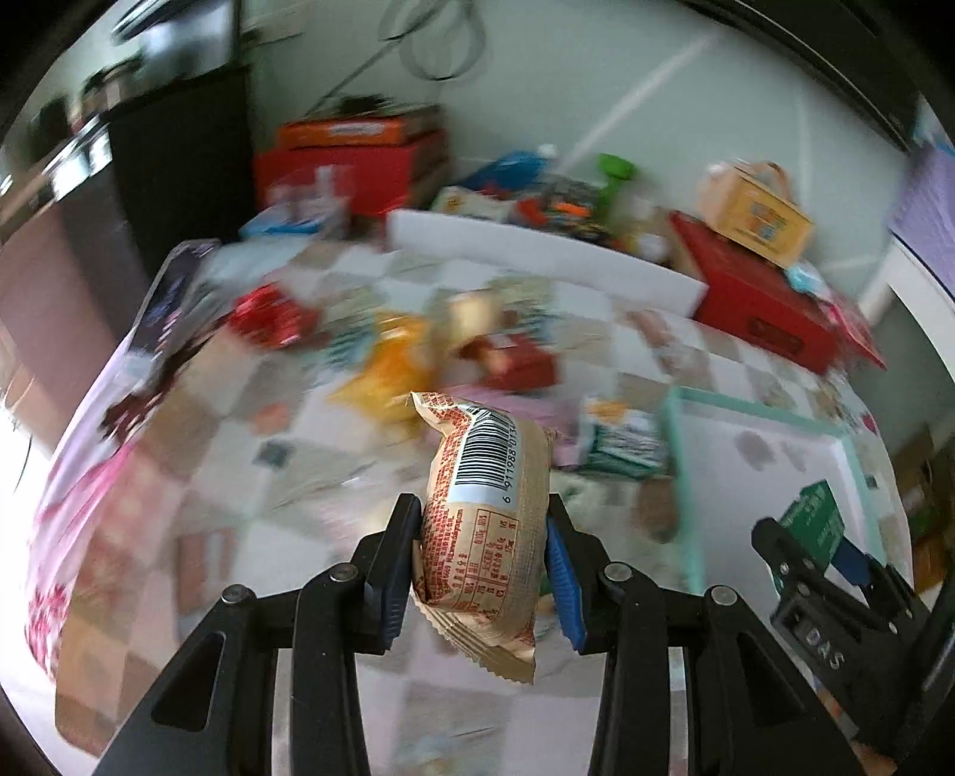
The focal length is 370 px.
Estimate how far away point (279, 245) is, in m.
0.405
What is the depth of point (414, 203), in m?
0.458
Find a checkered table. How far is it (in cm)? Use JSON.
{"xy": [215, 453], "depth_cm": 22.0}
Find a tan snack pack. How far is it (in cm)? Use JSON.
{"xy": [487, 526], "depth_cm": 9.4}
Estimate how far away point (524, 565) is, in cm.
9.5
